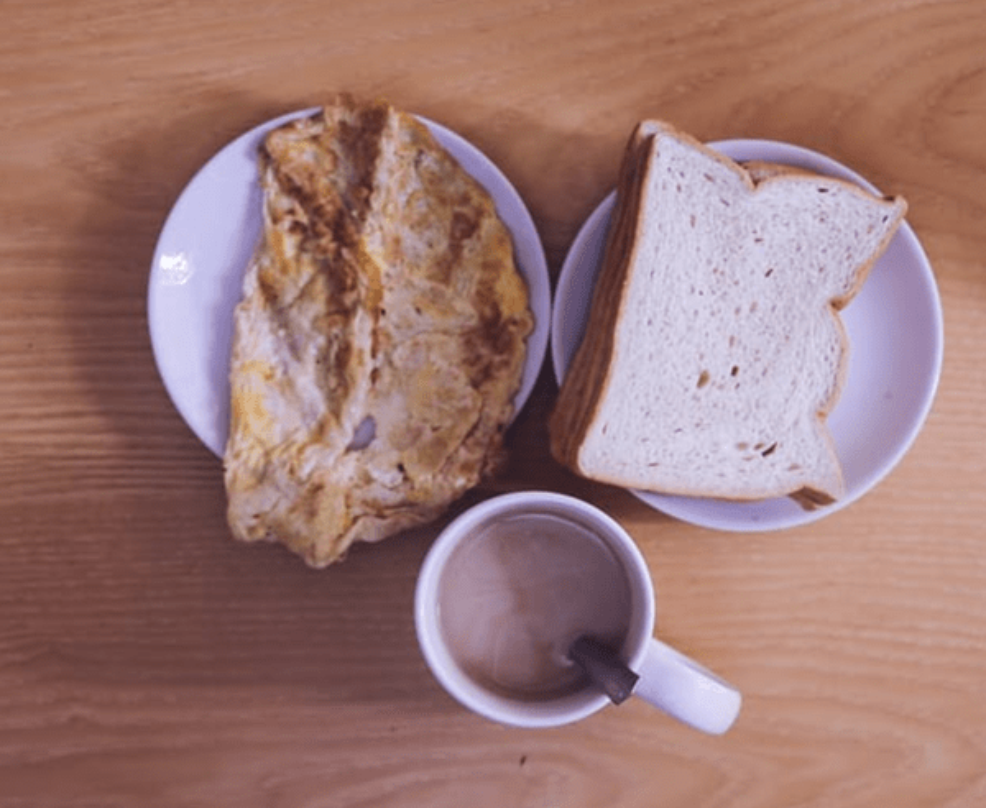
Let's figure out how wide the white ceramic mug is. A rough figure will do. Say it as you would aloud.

eight centimetres

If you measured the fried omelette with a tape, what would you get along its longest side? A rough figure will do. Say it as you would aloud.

seventeen centimetres

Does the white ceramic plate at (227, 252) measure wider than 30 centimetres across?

no

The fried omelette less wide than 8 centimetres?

no

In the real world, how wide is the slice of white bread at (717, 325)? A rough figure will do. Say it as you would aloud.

thirteen centimetres

